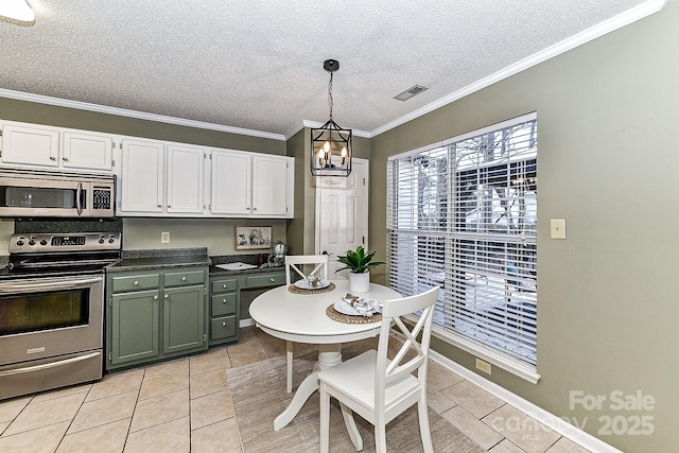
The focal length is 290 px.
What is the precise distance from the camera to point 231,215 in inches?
135

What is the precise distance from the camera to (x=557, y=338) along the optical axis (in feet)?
6.42

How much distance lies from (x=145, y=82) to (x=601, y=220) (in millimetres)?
3513

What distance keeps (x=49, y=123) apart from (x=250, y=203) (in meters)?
2.00

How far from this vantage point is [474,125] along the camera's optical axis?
250 cm

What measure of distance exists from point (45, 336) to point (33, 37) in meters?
2.16

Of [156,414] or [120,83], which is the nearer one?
[156,414]

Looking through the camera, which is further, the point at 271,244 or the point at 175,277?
the point at 271,244

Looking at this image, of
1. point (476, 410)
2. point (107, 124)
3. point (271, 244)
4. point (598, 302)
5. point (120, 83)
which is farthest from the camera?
point (271, 244)

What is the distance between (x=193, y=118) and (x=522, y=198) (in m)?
3.40

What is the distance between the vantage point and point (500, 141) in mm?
2336

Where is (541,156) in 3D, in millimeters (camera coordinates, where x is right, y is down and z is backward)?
(1406, -487, -2045)

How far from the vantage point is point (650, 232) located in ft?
5.19

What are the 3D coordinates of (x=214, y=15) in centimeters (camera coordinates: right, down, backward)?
(-72, -123, -171)

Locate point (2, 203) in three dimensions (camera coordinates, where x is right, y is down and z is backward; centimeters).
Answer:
(-278, -19, -243)

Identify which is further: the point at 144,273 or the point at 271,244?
the point at 271,244

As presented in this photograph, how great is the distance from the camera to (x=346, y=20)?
5.71 ft

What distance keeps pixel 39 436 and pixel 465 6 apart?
3624 mm

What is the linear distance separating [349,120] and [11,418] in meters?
3.75

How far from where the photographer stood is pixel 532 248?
213cm

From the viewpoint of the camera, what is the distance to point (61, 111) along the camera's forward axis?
288cm

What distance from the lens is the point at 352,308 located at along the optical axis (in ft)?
6.01

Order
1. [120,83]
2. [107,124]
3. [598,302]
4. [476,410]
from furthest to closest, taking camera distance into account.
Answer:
[107,124]
[120,83]
[476,410]
[598,302]
